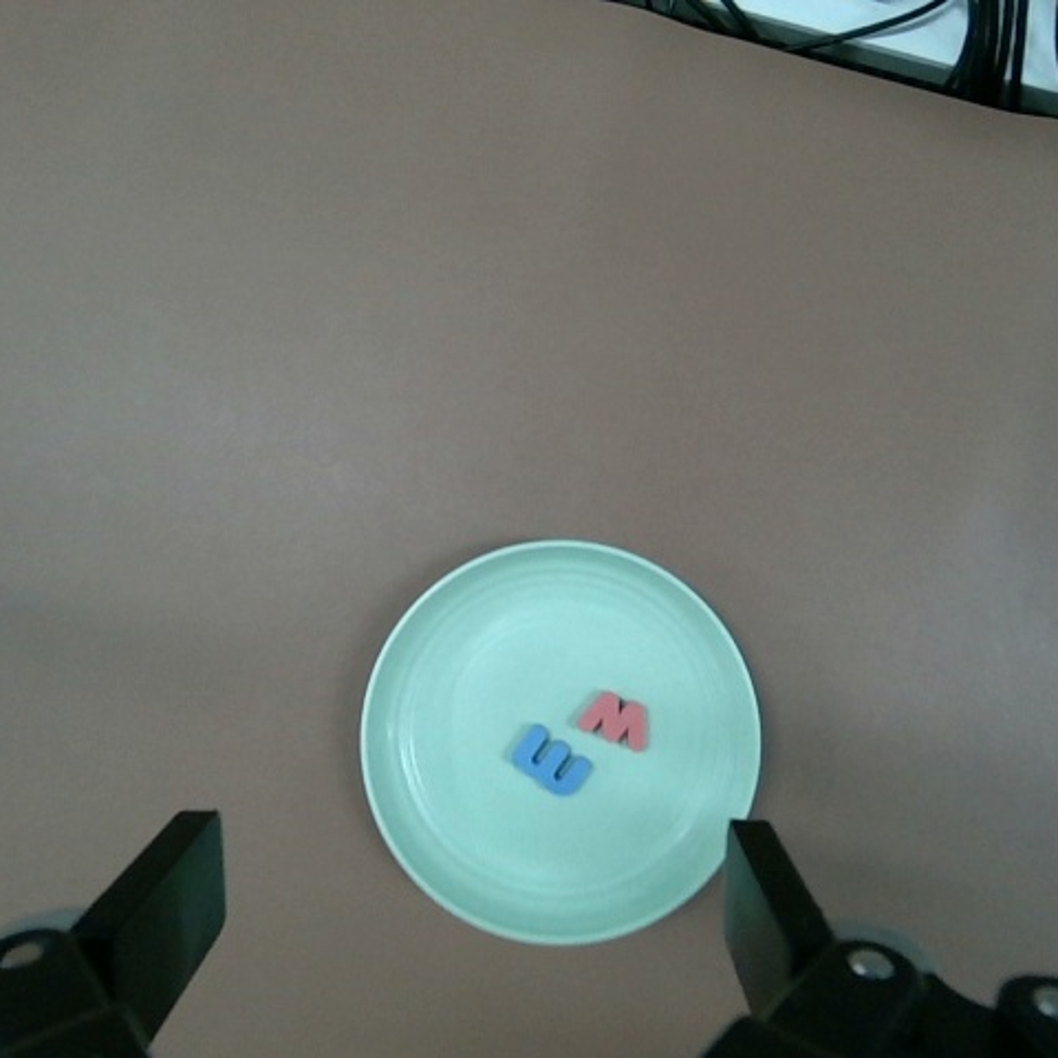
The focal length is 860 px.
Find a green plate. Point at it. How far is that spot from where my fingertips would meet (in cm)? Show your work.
Where the fingertips would meet: at (475, 861), depth ≈ 16.4 cm
Green plate: at (534, 629), depth ≈ 45.0 cm
Ahead = object depth − fingertip depth = 45.0 − 16.4 = 28.6 cm
Right of the fingertips ≈ 1.3 cm
Down from the fingertips ≈ -1.5 cm
Total distance = √(ahead² + right² + down²) = √(28.6² + 1.3² + (-1.5)²) = 28.7 cm
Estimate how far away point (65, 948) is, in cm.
10.9
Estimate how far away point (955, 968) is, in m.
0.442
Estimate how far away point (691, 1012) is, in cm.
44.3
